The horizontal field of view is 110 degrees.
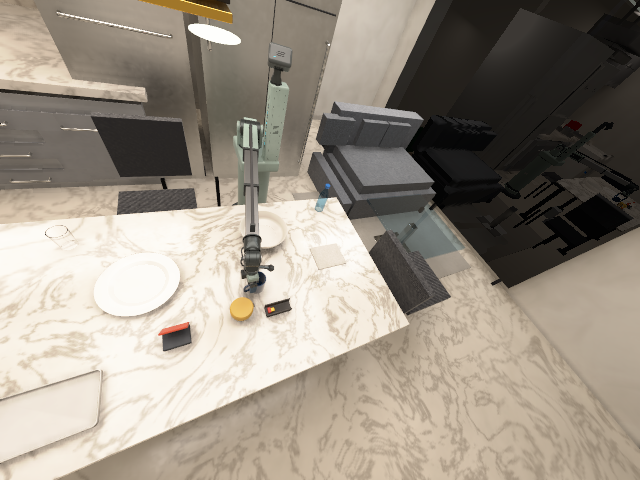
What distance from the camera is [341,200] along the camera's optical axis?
2.53 m

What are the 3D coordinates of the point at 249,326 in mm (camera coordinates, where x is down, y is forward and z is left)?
(409, 1075, 334)

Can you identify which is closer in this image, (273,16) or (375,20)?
(273,16)

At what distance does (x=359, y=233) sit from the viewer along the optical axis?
8.977ft

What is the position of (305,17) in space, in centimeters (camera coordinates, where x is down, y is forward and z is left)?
(-174.7, 178.3, 11.4)

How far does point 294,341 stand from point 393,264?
2.587 ft

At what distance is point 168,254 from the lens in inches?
46.14

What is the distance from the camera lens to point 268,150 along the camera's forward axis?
5.293ft

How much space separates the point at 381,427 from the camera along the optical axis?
163.8 centimetres

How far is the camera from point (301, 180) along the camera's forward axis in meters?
3.06

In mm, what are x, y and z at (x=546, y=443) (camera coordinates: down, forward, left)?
(1697, 1894, -1889)

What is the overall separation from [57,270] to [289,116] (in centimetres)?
215.2

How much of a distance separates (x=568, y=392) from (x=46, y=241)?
164.90 inches

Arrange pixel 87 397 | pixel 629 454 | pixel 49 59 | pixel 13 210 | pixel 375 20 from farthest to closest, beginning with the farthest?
pixel 375 20 → pixel 629 454 → pixel 13 210 → pixel 49 59 → pixel 87 397

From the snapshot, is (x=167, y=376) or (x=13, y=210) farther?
(x=13, y=210)

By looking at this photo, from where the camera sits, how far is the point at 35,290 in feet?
3.05

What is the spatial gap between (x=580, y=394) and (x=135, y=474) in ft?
12.31

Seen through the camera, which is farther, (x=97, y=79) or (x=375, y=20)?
(x=375, y=20)

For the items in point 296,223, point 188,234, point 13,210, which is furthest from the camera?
point 13,210

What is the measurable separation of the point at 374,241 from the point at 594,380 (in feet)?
8.44

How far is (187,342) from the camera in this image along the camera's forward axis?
944mm

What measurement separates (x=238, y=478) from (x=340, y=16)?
4897 mm

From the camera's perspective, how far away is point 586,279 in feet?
7.33
